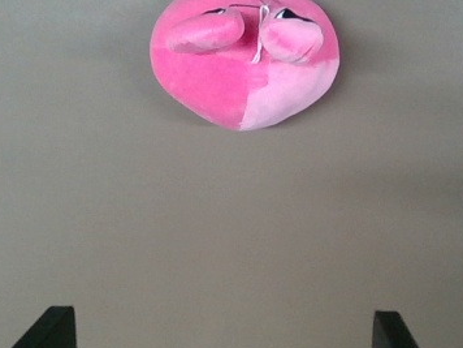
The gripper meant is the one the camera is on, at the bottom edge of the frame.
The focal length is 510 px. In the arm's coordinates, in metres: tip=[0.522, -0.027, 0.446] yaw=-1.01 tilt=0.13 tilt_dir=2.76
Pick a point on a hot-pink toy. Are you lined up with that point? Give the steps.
Hot-pink toy: pixel (245, 51)
Where the gripper would land: (285, 146)
Offset right in the picture ≈ -0.026 m
Offset up in the picture ≈ 0.101 m
Picture right, in the arm's axes = (cos(yaw), sin(yaw)) = (cos(-1.01), sin(-1.01)) = (0.532, -0.847)
Picture up, in the arm's axes = (-sin(yaw), cos(yaw)) = (0.847, 0.532)
Move = offset right × picture right + offset up × picture up = -0.026 × (0.532, -0.847) + 0.101 × (0.847, 0.532) = (0.072, 0.076) m
New position = tip + move = (0.522, -0.027) + (0.072, 0.076) = (0.594, 0.049) m
Distance to move = √(0.072² + 0.076²) = 0.105 m
Lined up (within 0.02 m)? 0.105 ≥ 0.02, so no
